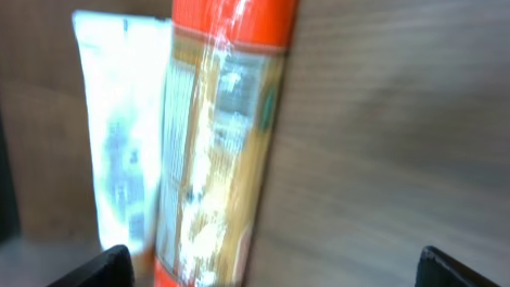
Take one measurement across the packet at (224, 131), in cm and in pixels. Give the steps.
Real size ≈ 7.4 cm
Edge pixels: (164, 119), (269, 140)
Size in the image = √((269 − 164)² + (140 − 119)²) = 107 px
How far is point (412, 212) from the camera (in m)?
0.21
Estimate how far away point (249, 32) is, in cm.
19.9
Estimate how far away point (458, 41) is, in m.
0.18
